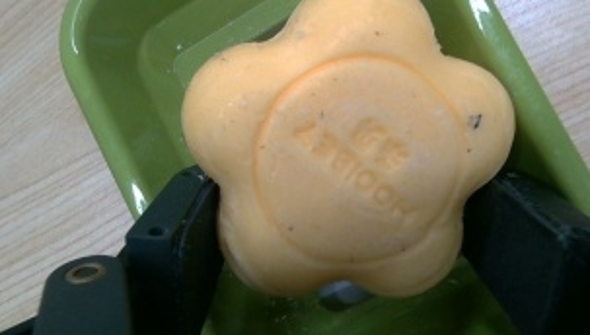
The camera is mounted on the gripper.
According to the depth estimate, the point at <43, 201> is 14.6 centimetres from the camera.
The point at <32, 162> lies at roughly 14.7 centimetres from the camera.
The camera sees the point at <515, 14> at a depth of 11.4 centimetres.
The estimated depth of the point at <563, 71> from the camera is 11.2 centimetres.
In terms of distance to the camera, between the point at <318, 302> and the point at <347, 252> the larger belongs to the point at <318, 302>.
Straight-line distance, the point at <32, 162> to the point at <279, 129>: 12.0 centimetres.
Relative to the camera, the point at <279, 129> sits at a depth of 6.5 centimetres.
